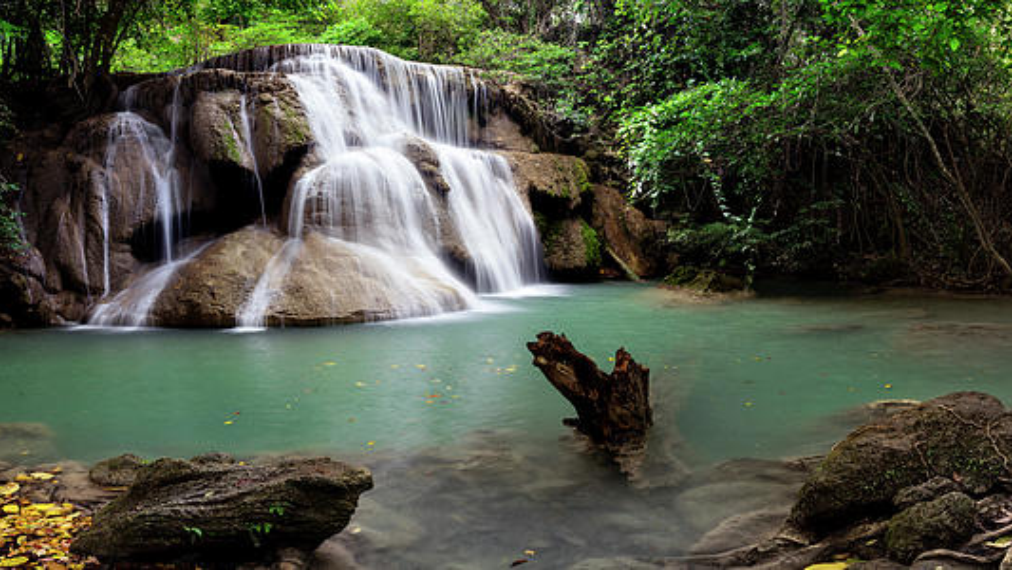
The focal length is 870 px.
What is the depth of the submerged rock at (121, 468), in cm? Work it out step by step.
Endpoints: (88, 478), (147, 462)
True span ~ 35.6 cm
Span in the image = sqrt((147 - 88)**2 + (478 - 462)**2) = 61 px
Depth = focal length * true span / span in the image = 870 * 35.6 / 61 = 507.7 cm
